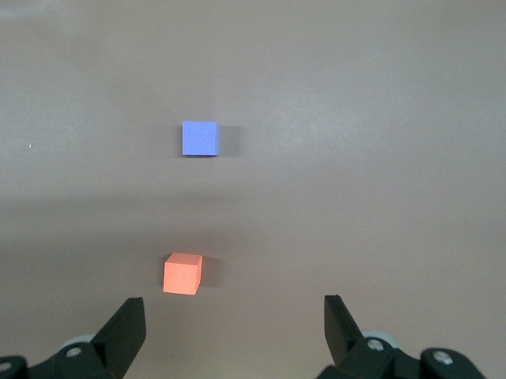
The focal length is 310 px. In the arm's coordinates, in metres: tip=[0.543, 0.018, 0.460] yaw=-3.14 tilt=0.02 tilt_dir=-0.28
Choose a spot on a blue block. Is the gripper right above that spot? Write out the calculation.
Blue block: pixel (201, 134)
Where the gripper would land: (252, 195)
Gap right in the image ≈ -0.088 m
Gap up in the image ≈ 0.118 m
Image right, in the arm's axes = (cos(yaw), sin(yaw)) = (cos(-3.14), sin(-3.14)) = (-1.000, -0.002)
Image up, in the arm's axes = (-sin(yaw), cos(yaw)) = (0.002, -1.000)
Move = gap right × image right + gap up × image up = -0.088 × (-1.000, -0.002) + 0.118 × (0.002, -1.000) = (0.088, -0.118) m
New position = tip + move = (0.543, 0.018) + (0.088, -0.118) = (0.631, -0.100) m
Length of the move = √(0.088² + (-0.118)²) = 0.147 m
Lined up (within 0.02 m)? 0.147 ≥ 0.02, so no
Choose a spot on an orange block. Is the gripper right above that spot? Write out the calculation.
Orange block: pixel (183, 268)
Where the gripper would land: (252, 195)
Gap right in the image ≈ -0.130 m
Gap up in the image ≈ -0.130 m
Image right, in the arm's axes = (cos(yaw), sin(yaw)) = (cos(-3.14), sin(-3.14)) = (-1.000, -0.002)
Image up, in the arm's axes = (-sin(yaw), cos(yaw)) = (0.002, -1.000)
Move = gap right × image right + gap up × image up = -0.130 × (-1.000, -0.002) + (-0.130) × (0.002, -1.000) = (0.130, 0.130) m
New position = tip + move = (0.543, 0.018) + (0.130, 0.130) = (0.673, 0.148) m
Length of the move = √(0.130² + 0.130²) = 0.184 m
Lined up (within 0.02 m)? 0.184 ≥ 0.02, so no
